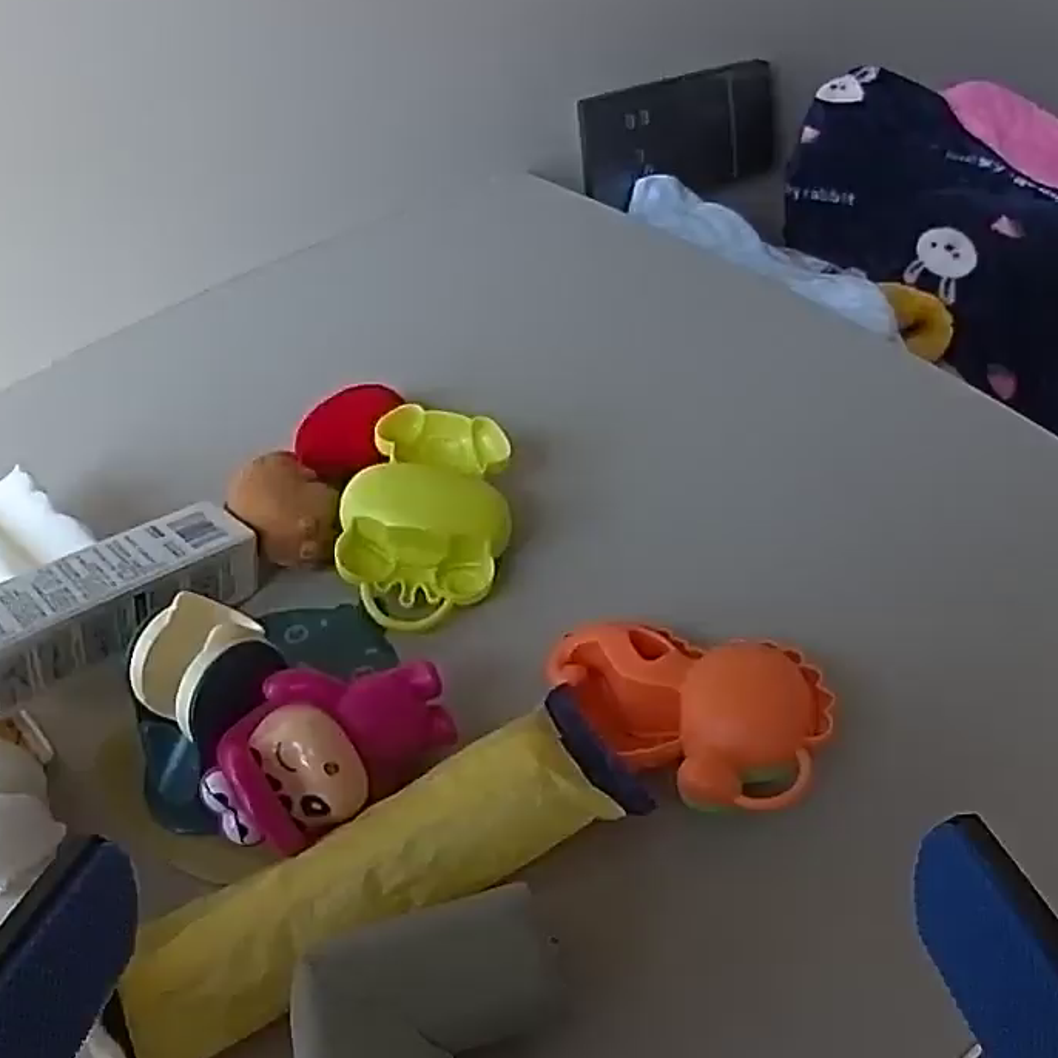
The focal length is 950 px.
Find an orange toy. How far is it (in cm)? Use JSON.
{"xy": [742, 713], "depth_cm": 22.9}
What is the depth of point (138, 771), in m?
0.267
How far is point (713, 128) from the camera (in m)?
0.615
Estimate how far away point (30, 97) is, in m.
0.376
